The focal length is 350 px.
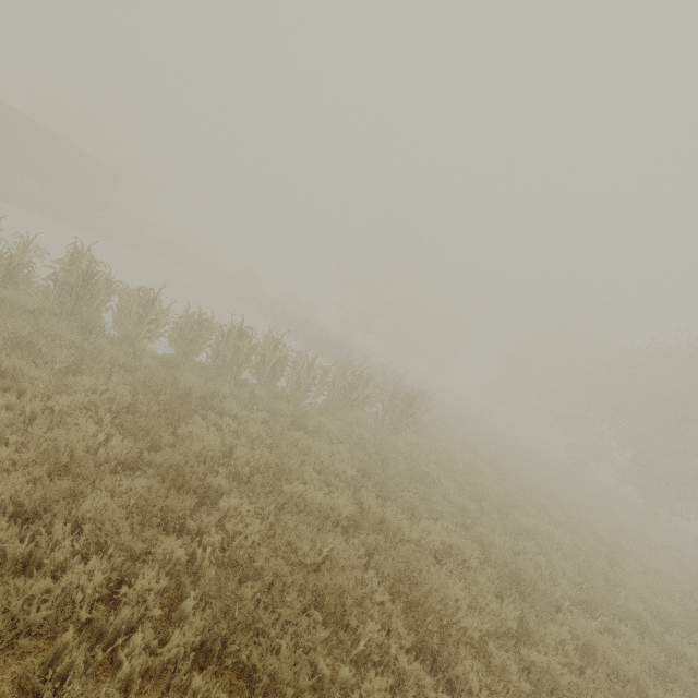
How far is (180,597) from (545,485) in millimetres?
17776

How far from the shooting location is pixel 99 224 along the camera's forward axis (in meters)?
28.6

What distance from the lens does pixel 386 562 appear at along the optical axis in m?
4.85

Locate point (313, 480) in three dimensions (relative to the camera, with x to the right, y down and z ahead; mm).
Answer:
(-647, 2398, 6367)

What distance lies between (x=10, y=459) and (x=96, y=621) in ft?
7.46

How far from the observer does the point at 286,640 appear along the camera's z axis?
3156 mm

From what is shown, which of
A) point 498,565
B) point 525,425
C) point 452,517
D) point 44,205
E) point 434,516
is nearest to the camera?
point 498,565

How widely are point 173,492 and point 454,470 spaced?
27.8ft

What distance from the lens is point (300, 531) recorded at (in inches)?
169

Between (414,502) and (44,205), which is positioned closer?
(414,502)

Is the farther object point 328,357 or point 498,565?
point 328,357

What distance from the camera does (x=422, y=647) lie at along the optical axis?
411 centimetres

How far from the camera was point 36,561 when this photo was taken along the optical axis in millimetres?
2975

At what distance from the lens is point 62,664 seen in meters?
2.34

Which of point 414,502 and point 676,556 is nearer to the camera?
point 414,502

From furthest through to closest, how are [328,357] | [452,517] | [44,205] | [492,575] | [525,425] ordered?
1. [525,425]
2. [44,205]
3. [328,357]
4. [452,517]
5. [492,575]

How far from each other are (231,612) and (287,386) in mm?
9505

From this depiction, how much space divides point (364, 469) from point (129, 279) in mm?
18777

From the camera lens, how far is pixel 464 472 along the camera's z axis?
38.2 feet
